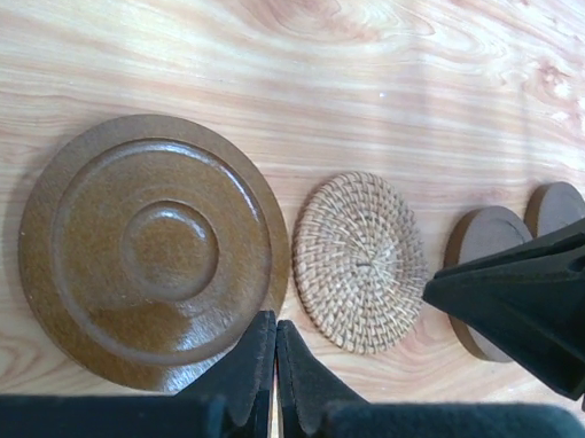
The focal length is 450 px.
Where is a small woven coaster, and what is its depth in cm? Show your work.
Position in the image: (359, 265)
Endpoints: (337, 177), (381, 350)
Size in pixels = √((381 - 337)² + (350 - 177)²) = 179 px
Physical size ≈ 9.7 cm
Distance = focal length × physical size / size in pixels = 450 × 9.7 / 179 = 24.4 cm
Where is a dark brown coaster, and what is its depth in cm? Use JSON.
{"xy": [556, 206], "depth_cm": 36.6}
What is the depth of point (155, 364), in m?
0.171
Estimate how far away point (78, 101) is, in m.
0.171
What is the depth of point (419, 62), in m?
0.292
